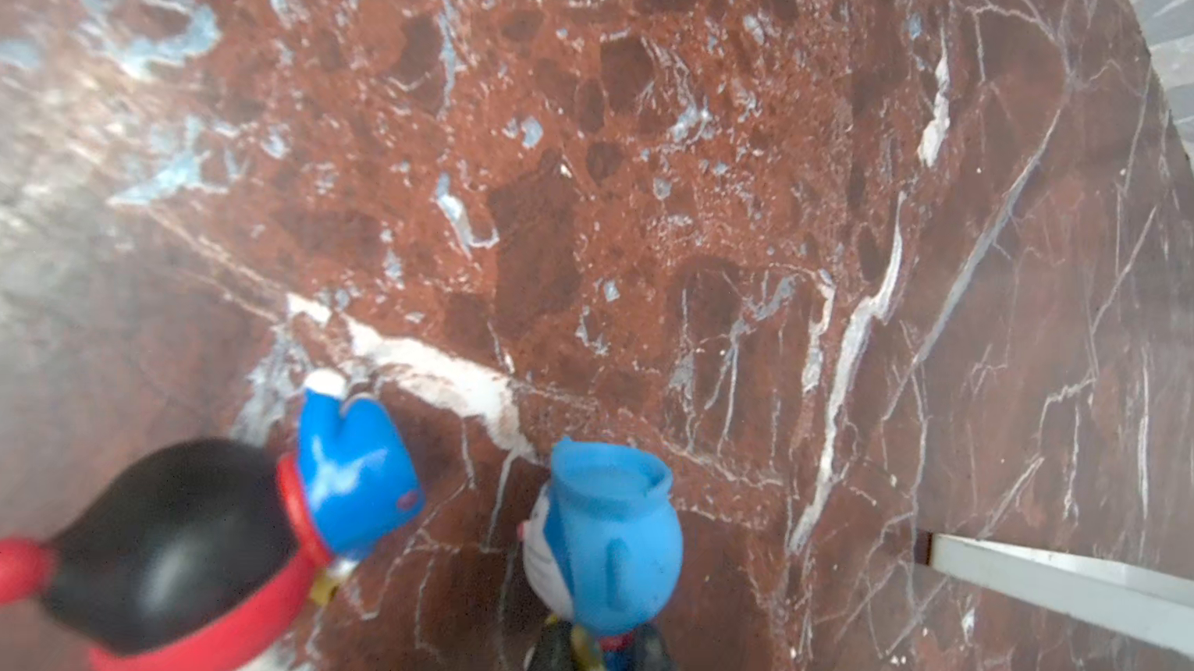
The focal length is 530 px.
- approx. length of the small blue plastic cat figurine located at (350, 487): 1in
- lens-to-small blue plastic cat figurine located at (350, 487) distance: 3in
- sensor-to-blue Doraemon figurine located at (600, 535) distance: 3in
